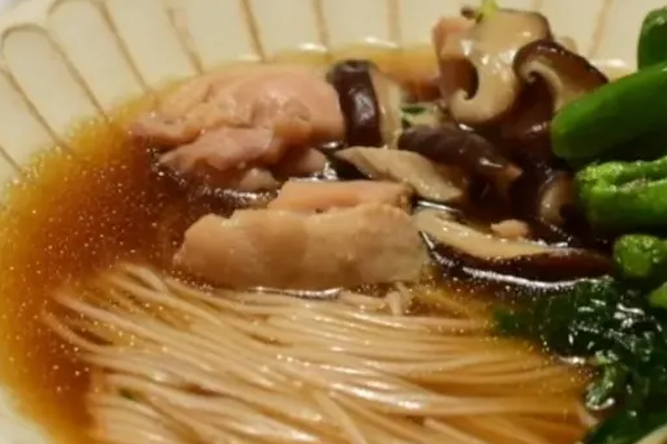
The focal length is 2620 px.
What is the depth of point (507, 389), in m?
0.470
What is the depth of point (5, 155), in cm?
50.0
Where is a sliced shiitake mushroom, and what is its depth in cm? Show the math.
Location: (507, 253)
Edge pixels: (418, 229), (609, 271)
Apparent size = sqrt((609 - 418)^2 + (271 - 229)^2) = 196 px
True size: about 3.7 cm
Depth = focal length * true size / apparent size = 2620 * 3.7 / 196 = 49.5 cm
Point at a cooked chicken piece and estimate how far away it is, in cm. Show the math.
Location: (309, 241)
Edge pixels: (173, 259), (416, 231)
Apparent size = sqrt((416 - 173)^2 + (259 - 231)^2) = 245 px
True size: about 4.5 cm
Depth = focal length * true size / apparent size = 2620 * 4.5 / 245 = 48.1 cm
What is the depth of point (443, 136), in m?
0.505
